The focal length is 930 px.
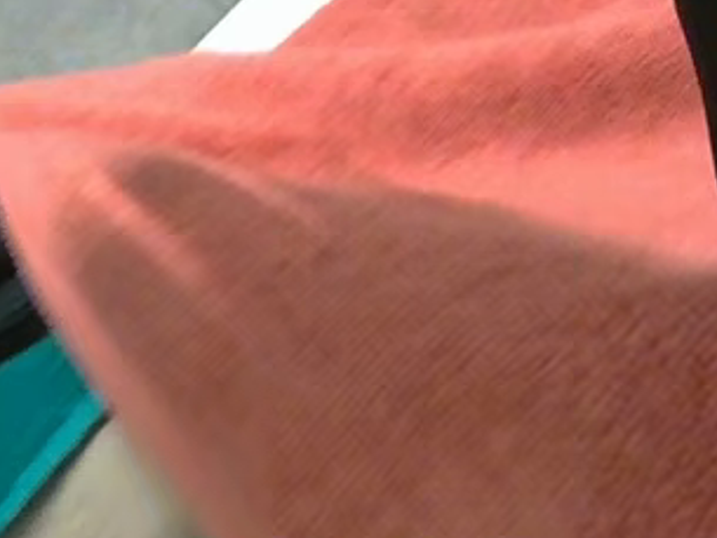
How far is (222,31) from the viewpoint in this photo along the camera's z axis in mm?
632

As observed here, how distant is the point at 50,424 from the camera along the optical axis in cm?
19.4

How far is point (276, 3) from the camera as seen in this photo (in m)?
0.59

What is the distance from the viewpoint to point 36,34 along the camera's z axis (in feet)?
1.96

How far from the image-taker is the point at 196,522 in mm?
188

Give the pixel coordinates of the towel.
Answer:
[508, 337]

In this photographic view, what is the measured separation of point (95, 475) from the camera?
0.19 meters
